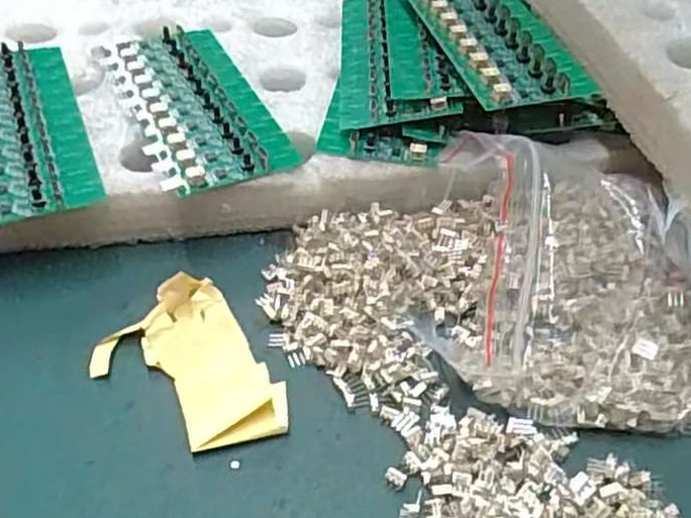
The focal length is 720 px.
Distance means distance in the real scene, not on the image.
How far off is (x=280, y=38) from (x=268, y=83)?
47mm

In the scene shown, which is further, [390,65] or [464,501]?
[390,65]

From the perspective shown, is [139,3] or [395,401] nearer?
[395,401]

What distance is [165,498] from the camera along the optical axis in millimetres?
276

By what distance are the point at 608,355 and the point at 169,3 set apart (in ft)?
1.140

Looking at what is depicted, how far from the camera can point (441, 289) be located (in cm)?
33.4

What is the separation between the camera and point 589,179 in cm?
36.0

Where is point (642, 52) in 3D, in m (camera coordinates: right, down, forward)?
(0.140, -0.098, 0.327)

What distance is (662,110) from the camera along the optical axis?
311 mm

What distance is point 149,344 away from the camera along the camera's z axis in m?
0.317

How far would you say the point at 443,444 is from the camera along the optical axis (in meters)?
0.281

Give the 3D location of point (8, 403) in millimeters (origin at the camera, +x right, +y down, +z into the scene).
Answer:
(-135, 58, 306)

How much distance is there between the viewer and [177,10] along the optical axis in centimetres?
46.4

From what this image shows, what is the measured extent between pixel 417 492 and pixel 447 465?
15mm

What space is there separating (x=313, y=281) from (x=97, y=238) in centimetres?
10.9

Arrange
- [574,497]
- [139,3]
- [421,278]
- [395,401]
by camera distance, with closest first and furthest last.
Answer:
[574,497] → [395,401] → [421,278] → [139,3]

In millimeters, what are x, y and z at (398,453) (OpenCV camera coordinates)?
(21, 77, 283)

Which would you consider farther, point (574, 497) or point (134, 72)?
point (134, 72)

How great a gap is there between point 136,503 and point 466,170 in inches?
8.17

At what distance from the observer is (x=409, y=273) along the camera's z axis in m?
0.339

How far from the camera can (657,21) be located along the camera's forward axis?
1.130ft

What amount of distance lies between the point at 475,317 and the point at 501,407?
4.8 centimetres

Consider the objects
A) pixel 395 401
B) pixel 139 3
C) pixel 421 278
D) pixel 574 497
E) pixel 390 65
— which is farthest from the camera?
pixel 139 3
